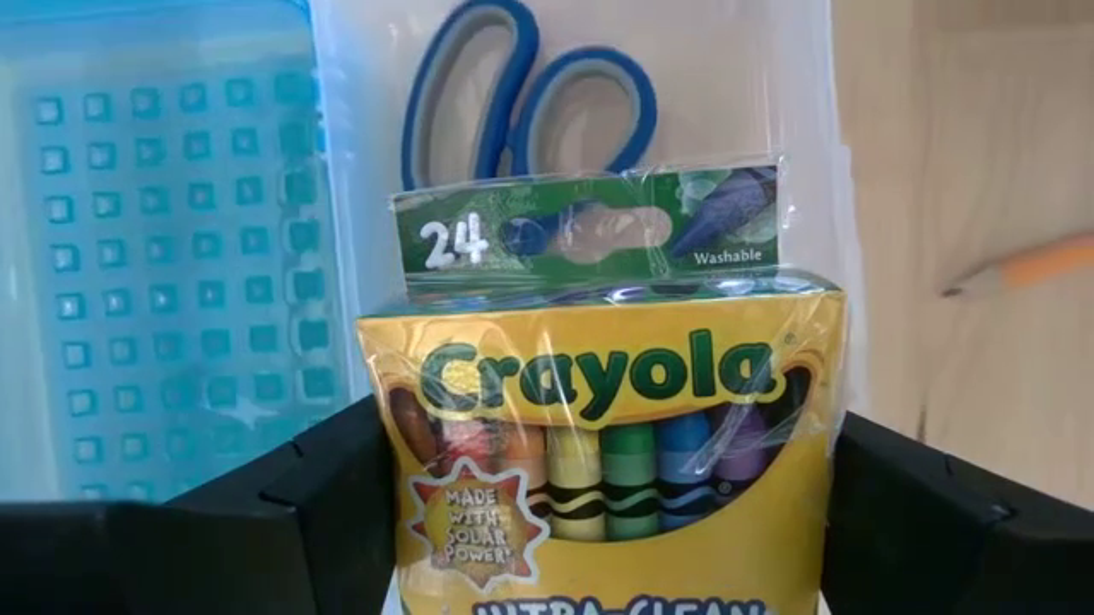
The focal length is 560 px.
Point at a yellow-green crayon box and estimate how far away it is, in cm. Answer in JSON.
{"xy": [575, 515], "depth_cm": 8.0}
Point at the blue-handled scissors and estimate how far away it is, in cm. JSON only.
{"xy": [583, 62], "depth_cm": 16.6}
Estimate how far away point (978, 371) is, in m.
0.163
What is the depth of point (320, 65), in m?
0.172
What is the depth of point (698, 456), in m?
0.078
